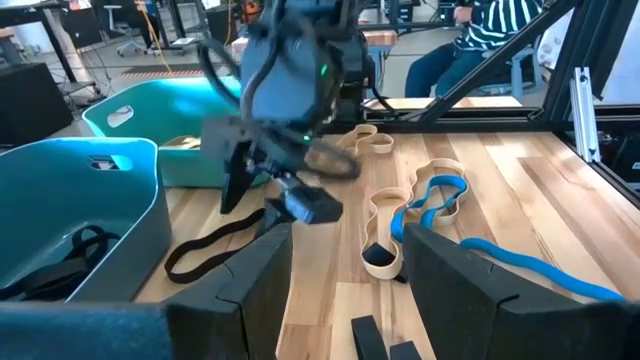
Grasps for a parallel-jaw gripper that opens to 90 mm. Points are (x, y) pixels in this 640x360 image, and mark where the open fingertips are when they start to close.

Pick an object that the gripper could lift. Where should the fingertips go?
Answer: [[388, 221], [431, 233]]

